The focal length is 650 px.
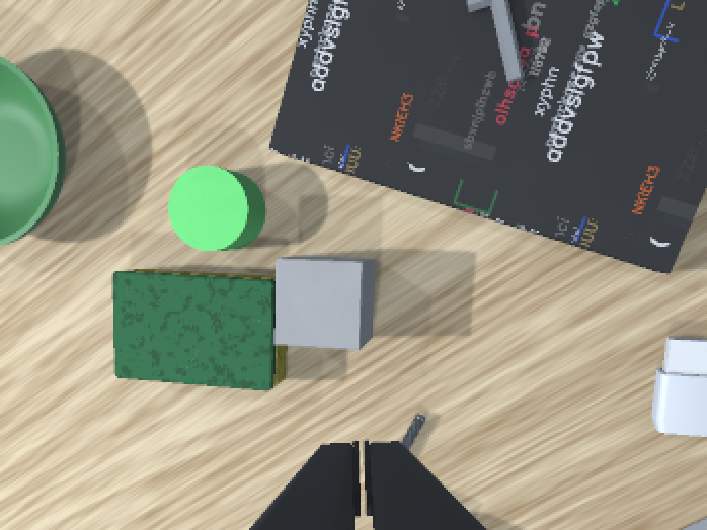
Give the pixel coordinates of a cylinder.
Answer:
(215, 209)

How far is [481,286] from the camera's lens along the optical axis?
325 millimetres

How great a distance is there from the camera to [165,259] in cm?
35.5

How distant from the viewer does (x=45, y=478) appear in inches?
14.77

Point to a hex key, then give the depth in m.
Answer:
(503, 27), 0.291 m

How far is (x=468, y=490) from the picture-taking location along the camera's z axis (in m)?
0.330

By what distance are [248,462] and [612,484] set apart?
7.60 inches

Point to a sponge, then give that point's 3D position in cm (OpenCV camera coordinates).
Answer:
[197, 328], at (-7.8, 3.3, 32.3)

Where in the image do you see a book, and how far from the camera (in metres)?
[590, 41], 0.291 metres

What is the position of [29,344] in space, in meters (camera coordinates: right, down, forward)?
(-0.188, 0.047, 0.373)

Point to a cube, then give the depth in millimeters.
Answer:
(325,302), 298 millimeters

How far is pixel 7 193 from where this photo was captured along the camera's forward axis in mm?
366

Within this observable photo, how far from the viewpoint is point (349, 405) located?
34.0cm

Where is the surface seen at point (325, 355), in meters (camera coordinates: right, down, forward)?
(-0.015, 0.049, 0.341)

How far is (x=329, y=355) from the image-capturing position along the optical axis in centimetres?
34.1

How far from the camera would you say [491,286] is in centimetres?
32.4

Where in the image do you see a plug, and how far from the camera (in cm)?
(687, 387), 29.6 cm
